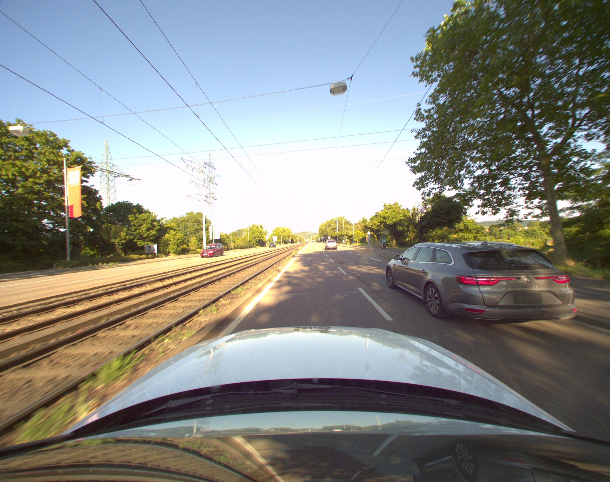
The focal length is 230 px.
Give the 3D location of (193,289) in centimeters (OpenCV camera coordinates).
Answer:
(-455, 194, 894)

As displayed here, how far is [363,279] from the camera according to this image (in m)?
9.07

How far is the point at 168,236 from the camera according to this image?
3540 cm

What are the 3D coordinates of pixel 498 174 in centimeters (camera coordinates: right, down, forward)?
(957, -326, 1157)

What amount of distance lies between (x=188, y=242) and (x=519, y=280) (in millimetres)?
57500

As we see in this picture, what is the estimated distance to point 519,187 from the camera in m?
11.2

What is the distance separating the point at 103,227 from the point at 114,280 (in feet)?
70.9

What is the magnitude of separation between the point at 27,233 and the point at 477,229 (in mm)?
47402

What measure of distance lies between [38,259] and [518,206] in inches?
1527

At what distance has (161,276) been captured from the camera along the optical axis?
1213cm

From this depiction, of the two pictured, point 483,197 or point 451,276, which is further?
point 483,197

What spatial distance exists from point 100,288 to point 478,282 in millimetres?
11786

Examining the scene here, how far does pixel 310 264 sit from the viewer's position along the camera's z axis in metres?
15.3

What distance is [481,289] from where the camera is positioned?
3.30m

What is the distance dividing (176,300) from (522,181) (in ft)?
50.7

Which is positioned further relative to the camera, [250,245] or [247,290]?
[250,245]

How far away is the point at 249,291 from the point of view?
292 inches

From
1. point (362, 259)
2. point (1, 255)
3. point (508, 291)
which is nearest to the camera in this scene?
point (508, 291)

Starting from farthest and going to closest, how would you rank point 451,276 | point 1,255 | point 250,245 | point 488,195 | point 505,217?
point 250,245, point 1,255, point 488,195, point 505,217, point 451,276

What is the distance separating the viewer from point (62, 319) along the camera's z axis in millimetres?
5792

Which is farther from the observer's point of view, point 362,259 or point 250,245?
point 250,245

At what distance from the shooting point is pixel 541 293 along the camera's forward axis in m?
2.91

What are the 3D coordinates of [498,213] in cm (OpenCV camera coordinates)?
(1045, -145, 1258)
